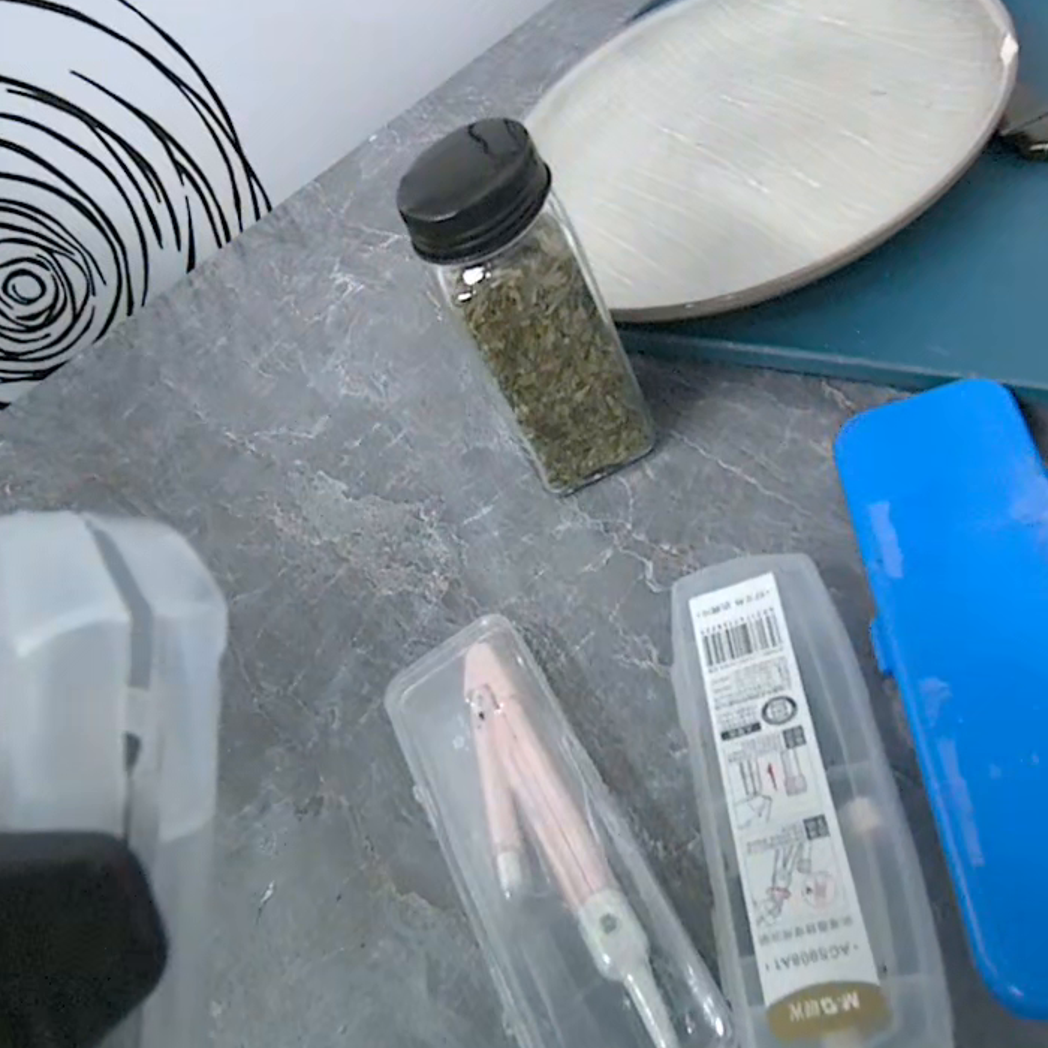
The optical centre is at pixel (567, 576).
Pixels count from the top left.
Q: What is the 3D position of the spice jar relative to the camera, given as x, y, z in inches with axes x right, y down, z forward?
A: (-0.8, -3.6, 10.6)
